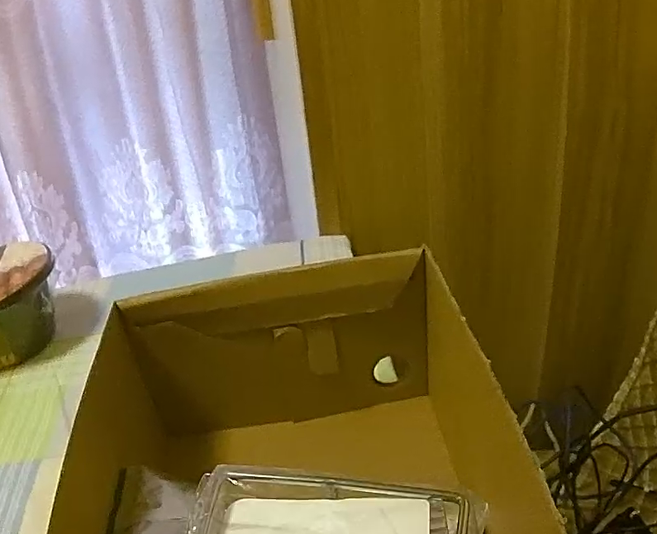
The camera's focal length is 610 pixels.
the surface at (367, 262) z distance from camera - 40.0 centimeters
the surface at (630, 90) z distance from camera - 68.1 centimeters
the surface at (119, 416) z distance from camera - 36.2 centimeters
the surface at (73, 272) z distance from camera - 157.3 centimeters
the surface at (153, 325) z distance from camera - 40.4 centimeters
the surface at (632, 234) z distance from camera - 78.7 centimeters
